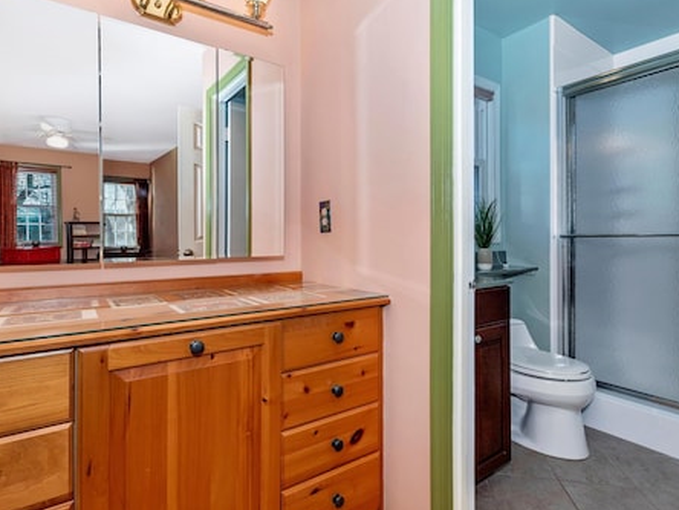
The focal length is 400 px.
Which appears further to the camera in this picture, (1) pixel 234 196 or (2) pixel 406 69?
(1) pixel 234 196

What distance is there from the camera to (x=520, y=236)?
2.66 metres

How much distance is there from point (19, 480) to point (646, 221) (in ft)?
10.3

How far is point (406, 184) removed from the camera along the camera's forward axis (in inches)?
51.1

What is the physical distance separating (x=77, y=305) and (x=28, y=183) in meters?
0.44

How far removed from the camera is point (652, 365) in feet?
7.99

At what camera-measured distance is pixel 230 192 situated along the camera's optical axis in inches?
65.7

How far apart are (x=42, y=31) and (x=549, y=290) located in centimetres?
279

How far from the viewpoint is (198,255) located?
1602mm

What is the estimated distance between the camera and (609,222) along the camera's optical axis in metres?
2.61

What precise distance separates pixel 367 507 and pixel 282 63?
1.80 meters

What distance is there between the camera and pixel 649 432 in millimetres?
2174

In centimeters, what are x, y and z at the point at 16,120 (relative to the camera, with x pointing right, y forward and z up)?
(-101, 124, 43)

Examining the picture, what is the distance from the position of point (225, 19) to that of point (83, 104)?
0.67 m

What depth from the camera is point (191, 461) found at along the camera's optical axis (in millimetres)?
1021

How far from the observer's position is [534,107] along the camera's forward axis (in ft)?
8.52

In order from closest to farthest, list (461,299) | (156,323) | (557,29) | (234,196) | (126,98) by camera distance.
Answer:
(156,323) → (461,299) → (126,98) → (234,196) → (557,29)

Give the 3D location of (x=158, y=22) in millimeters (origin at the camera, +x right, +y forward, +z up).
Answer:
(-680, 1461, 879)

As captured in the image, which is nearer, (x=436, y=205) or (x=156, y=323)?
(x=156, y=323)

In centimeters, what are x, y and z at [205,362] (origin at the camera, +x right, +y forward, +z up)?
(-34, 103, -27)

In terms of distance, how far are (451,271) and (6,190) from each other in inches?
54.6

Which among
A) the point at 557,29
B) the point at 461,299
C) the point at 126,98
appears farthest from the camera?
the point at 557,29

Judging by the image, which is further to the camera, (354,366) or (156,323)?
(354,366)
